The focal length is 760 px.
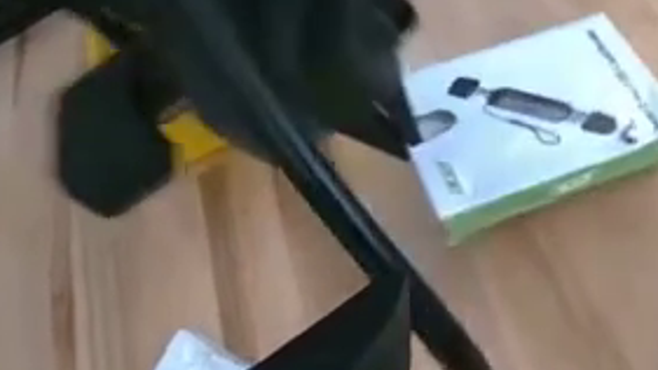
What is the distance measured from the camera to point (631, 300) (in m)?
0.301

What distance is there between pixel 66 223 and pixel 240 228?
0.130 m

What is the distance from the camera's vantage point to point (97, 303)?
0.460 metres

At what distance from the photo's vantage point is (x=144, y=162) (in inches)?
10.88

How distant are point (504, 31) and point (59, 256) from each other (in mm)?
293

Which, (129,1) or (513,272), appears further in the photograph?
(513,272)

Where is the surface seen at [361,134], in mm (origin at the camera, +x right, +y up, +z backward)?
(15, 21, -317)

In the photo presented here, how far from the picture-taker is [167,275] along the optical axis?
1.452 ft

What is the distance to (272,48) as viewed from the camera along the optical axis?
0.202 meters

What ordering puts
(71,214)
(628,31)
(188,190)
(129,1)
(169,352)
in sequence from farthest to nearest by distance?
(71,214) → (188,190) → (169,352) → (628,31) → (129,1)

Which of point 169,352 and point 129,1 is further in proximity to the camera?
point 169,352

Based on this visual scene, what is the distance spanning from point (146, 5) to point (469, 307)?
217 millimetres

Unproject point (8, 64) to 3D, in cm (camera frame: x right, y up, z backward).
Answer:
(-23.0, 9.0, -62.6)

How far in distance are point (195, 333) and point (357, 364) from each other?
1.108 ft

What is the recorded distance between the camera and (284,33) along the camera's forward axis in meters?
0.202

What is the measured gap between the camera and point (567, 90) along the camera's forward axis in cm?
33.5

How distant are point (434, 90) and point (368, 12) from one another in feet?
0.499

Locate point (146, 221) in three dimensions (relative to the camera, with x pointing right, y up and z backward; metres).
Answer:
(-0.101, -0.021, -0.471)

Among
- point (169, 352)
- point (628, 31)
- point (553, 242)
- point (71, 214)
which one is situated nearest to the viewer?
point (553, 242)

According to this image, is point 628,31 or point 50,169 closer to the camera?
point 628,31

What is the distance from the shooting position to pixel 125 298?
451mm

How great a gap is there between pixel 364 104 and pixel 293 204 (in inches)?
8.04

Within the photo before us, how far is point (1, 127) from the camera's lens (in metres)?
0.590
